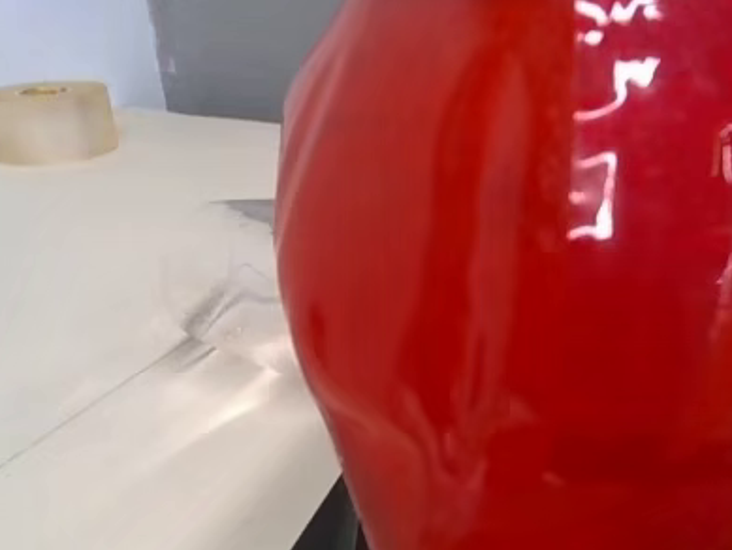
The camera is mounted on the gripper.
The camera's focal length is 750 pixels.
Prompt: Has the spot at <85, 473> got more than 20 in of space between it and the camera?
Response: no

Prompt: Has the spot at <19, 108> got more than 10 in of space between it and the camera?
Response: yes

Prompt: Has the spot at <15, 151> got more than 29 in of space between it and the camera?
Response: no

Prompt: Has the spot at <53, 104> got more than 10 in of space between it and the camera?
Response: yes

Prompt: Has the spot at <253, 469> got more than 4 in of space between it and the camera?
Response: yes

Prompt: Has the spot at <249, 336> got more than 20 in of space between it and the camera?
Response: no

